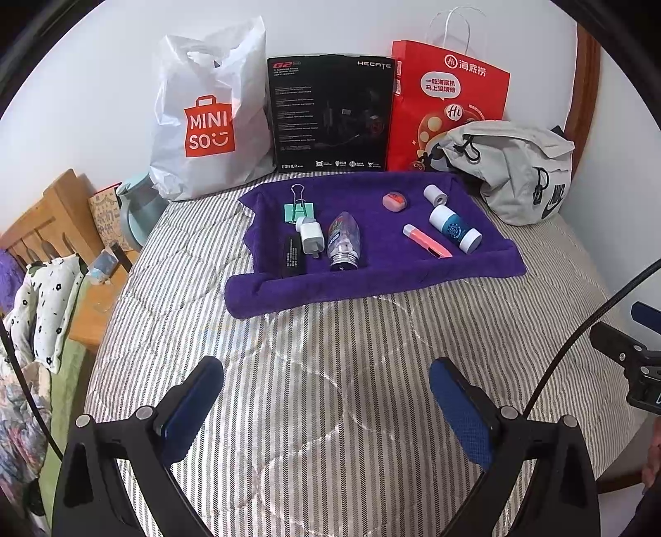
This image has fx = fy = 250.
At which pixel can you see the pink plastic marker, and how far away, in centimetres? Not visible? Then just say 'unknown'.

(427,241), 31 centimeters

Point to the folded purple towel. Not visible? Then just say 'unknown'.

(371,272)

